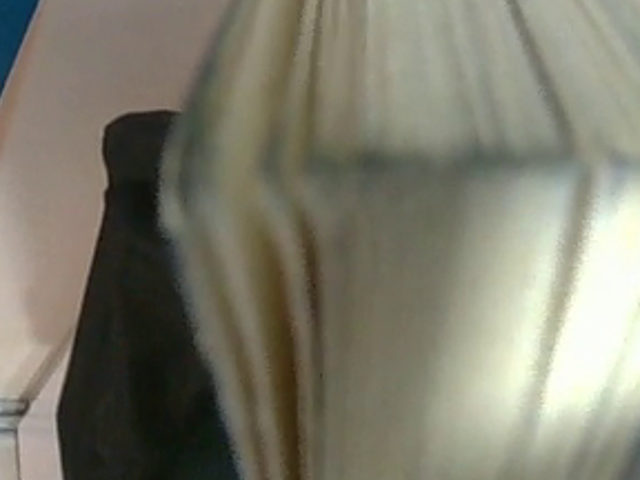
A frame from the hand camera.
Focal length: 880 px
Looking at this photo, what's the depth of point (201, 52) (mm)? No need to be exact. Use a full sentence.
From where the picture was taken, point (201, 52) is about 599 mm away.
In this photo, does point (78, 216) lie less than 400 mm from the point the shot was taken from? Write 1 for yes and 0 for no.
0
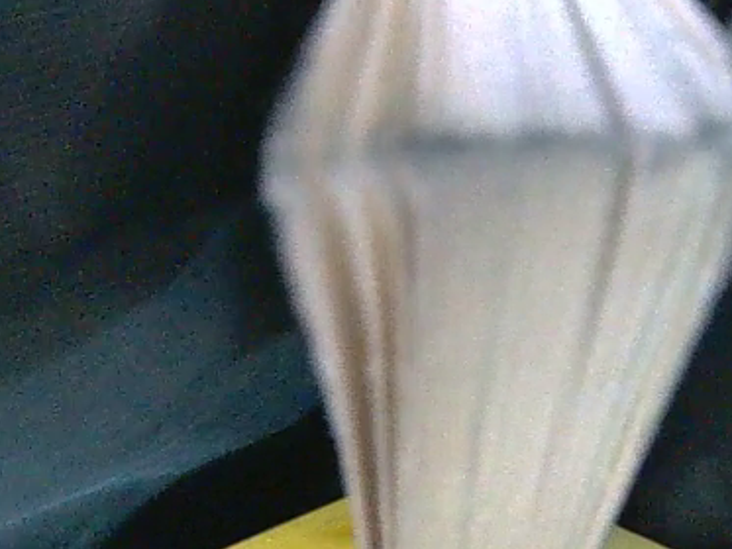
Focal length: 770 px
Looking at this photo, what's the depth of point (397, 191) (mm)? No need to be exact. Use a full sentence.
From where the picture was taken, point (397, 191) is about 45 mm away.
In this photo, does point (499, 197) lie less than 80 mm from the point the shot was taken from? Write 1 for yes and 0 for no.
1
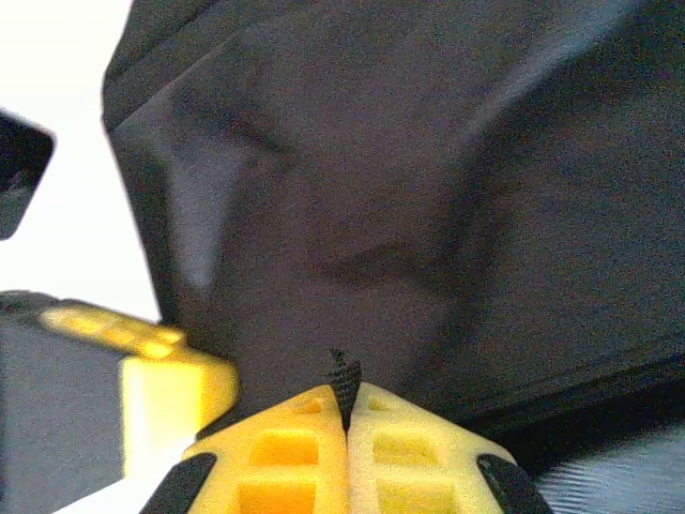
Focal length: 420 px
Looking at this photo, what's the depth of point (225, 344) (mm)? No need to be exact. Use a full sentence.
From where the picture was taken, point (225, 344) is about 153 mm away.
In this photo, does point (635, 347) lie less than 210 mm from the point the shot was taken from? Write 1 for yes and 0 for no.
1
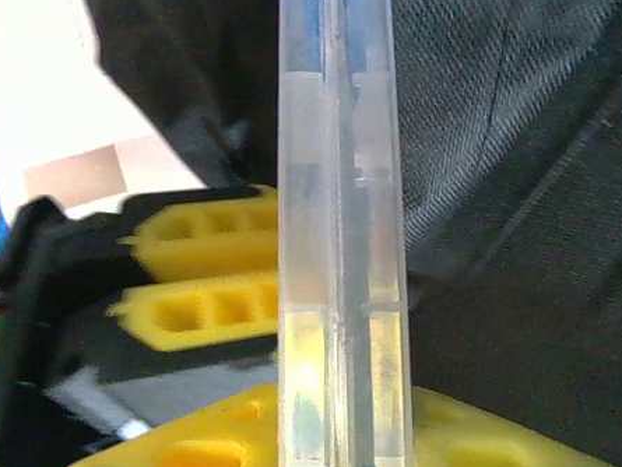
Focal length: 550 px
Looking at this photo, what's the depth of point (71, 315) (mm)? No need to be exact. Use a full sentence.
From where the picture was taken, point (71, 315) is about 131 mm away.
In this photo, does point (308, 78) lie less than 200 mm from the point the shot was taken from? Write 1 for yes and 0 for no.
1
